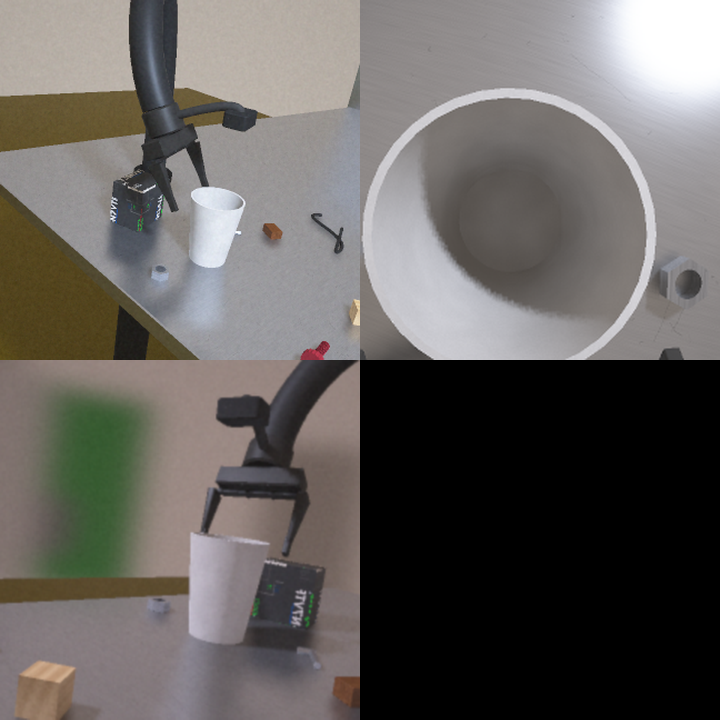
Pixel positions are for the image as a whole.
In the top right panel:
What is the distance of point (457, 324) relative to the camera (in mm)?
142

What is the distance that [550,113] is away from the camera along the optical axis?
131 millimetres

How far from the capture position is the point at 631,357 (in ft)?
0.76

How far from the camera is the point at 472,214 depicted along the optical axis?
226 millimetres

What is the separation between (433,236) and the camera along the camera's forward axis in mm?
178

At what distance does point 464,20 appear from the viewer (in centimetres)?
23.6

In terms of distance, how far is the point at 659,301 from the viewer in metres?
0.23
